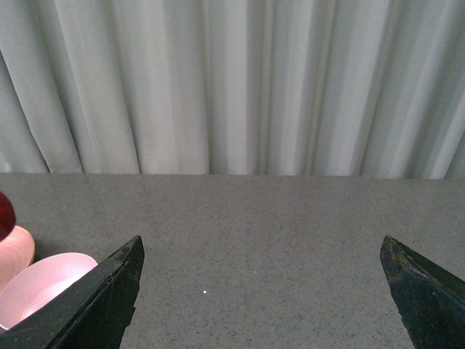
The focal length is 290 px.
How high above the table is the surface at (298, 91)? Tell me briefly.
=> Its height is 205 millimeters.
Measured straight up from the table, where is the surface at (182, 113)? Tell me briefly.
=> Its height is 160 millimeters.
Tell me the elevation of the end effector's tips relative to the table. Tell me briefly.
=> The tips are 287 millimeters up.
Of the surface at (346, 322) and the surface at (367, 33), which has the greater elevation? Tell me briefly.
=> It's the surface at (367, 33).
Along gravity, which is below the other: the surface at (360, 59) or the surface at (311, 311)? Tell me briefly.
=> The surface at (311, 311) is lower.
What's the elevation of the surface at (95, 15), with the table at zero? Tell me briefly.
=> Its height is 353 millimeters.
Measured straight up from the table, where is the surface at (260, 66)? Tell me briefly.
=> Its height is 254 millimeters.
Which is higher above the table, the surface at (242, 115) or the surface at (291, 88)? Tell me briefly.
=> It's the surface at (291, 88).
